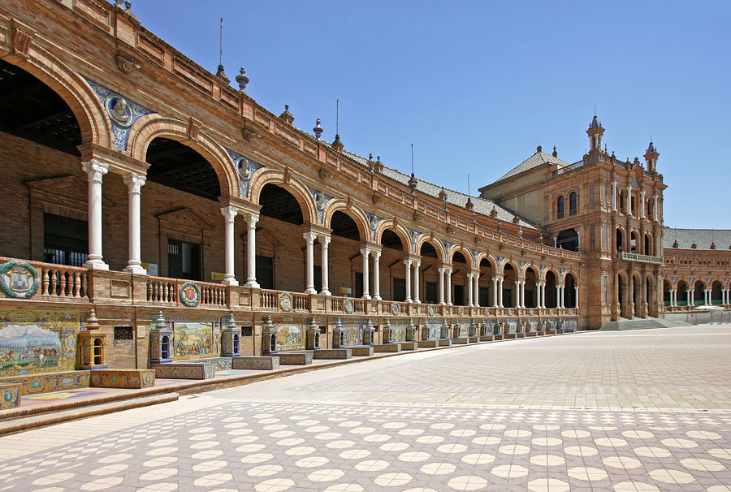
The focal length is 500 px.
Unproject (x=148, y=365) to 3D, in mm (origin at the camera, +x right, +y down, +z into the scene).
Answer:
(-5275, 2909, 12227)

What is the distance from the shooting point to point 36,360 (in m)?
9.80

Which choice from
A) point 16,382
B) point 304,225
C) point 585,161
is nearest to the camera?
point 16,382

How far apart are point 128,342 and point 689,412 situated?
11.2 meters

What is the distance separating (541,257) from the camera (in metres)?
45.1

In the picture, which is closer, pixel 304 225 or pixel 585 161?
pixel 304 225

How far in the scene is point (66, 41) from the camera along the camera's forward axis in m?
11.4

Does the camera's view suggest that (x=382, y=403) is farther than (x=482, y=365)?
No

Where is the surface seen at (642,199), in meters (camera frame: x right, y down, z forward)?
(31.22, -5.27, 56.84)

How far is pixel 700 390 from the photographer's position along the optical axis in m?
8.89

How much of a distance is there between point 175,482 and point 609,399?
6963 millimetres

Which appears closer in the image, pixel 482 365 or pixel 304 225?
pixel 482 365

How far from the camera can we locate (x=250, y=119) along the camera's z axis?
16.9 meters

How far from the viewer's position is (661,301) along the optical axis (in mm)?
58688

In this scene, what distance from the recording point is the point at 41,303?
988 cm

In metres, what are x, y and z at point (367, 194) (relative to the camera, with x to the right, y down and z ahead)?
(0.10, -2.49, 24.31)

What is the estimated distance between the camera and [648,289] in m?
58.3

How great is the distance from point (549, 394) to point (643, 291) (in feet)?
179

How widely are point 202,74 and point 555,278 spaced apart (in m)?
42.1

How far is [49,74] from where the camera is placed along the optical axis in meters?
11.0

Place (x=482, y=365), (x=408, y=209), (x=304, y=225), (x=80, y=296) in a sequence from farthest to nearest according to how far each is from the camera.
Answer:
(x=408, y=209) → (x=304, y=225) → (x=482, y=365) → (x=80, y=296)

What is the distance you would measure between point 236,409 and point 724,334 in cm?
3161

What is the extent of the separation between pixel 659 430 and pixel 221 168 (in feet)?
44.8
